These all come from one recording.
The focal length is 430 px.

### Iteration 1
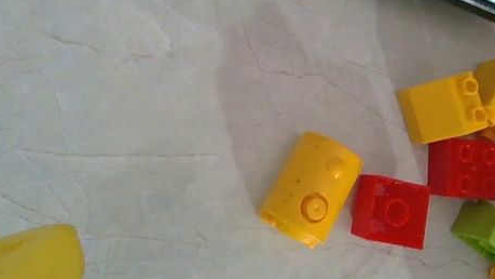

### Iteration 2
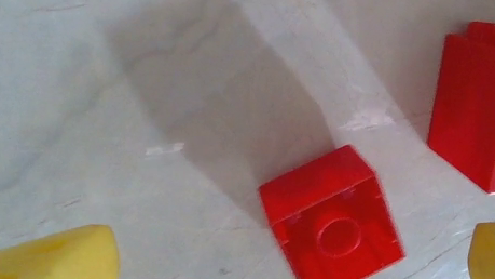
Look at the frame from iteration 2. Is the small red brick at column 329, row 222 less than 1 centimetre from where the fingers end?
No.

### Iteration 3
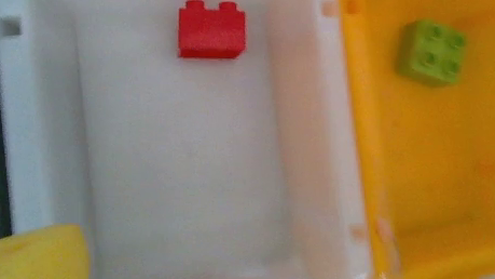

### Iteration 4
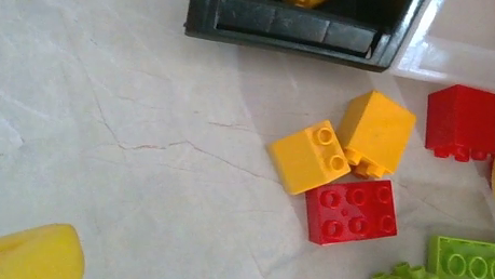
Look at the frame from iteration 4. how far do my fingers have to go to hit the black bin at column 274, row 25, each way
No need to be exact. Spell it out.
Left by one centimetre, up by zero centimetres and forward by fifteen centimetres.
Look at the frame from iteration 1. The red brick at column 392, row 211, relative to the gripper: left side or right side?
Right.

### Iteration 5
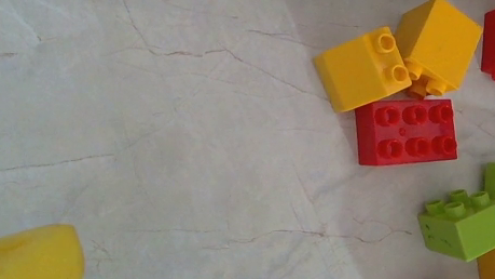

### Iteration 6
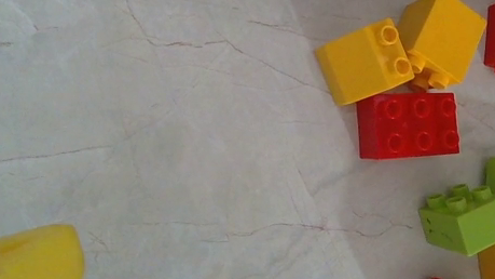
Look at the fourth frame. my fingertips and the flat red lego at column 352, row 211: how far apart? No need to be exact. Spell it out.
Fifteen centimetres.
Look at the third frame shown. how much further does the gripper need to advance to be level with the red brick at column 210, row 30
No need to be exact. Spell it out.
Twelve centimetres.
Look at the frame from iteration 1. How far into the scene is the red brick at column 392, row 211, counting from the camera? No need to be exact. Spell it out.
Twenty-one centimetres.
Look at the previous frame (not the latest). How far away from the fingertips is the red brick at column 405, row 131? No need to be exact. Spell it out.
Thirteen centimetres.
